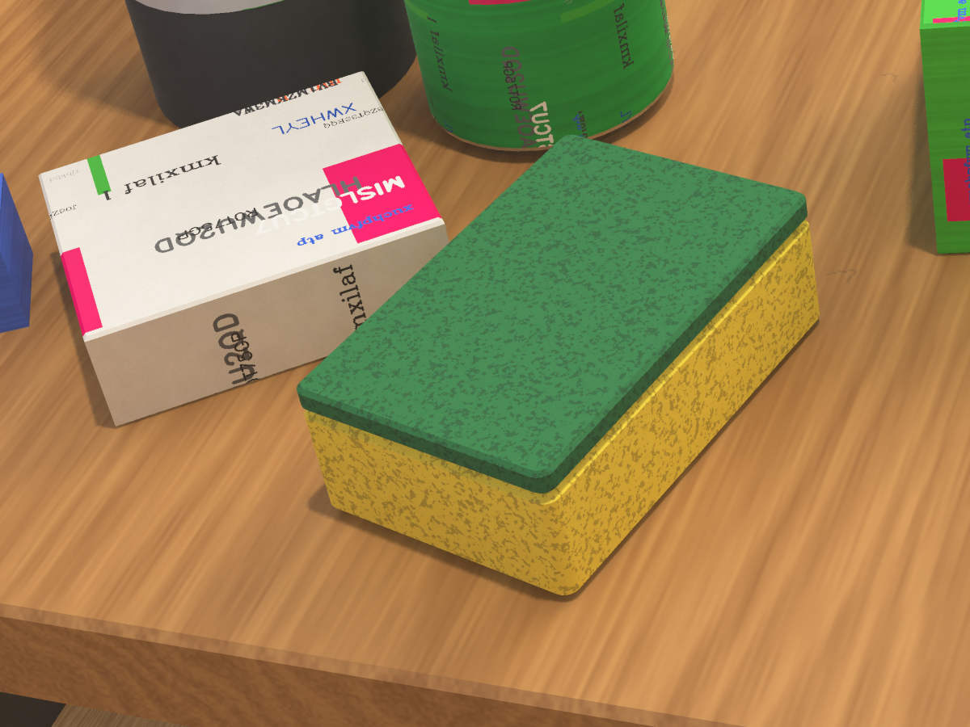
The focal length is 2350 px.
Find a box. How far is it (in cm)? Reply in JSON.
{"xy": [238, 243], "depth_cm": 54.9}
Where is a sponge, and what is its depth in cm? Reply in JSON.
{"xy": [563, 359], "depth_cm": 48.0}
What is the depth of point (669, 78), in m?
0.611
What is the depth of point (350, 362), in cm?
49.2
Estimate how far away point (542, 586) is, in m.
0.476
